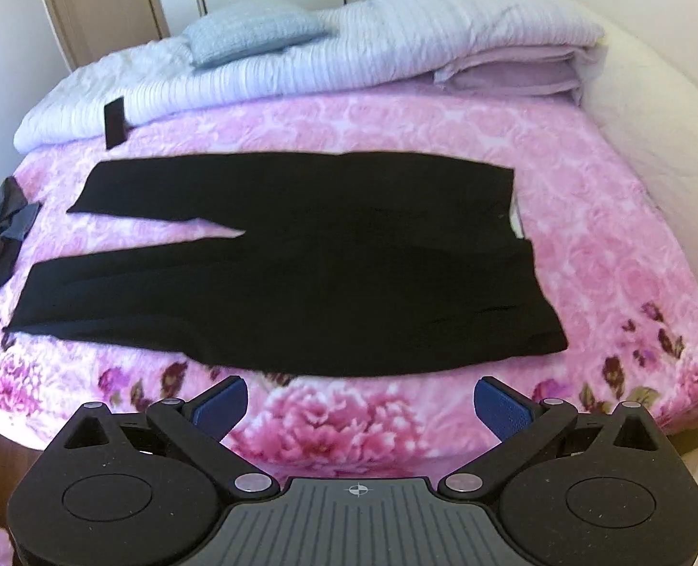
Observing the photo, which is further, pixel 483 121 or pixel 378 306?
pixel 483 121

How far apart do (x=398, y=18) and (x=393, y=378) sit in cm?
91.0

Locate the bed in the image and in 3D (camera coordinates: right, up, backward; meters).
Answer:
(599,249), at (0.442, 0.061, -0.522)

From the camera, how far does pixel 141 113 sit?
84.0 centimetres

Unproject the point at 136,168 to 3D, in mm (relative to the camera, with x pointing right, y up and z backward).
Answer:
(-510, 278, -723)

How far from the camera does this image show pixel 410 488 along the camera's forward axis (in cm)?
5.4

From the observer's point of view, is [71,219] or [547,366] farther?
[71,219]

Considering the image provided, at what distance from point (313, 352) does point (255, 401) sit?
100 mm

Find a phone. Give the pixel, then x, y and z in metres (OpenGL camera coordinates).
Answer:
[115,122], at (-0.691, 0.479, -0.822)

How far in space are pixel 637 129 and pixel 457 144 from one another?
45.4cm

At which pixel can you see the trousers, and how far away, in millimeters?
(301, 268), 528 millimeters

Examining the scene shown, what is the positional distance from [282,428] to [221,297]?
0.706 feet

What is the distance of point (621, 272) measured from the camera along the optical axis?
48.9cm

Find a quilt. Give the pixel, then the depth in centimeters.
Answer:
(359, 53), 76.0 centimeters

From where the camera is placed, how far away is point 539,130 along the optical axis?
723mm

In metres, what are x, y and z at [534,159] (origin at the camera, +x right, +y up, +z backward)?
(0.399, 0.268, -0.669)

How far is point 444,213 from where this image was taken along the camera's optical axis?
0.573 m

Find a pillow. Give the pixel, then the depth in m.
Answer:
(249, 33), 0.788 m

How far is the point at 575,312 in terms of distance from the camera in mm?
460

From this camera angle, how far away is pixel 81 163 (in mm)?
794

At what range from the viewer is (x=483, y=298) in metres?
0.477

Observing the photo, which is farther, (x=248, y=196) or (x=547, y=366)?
(x=248, y=196)
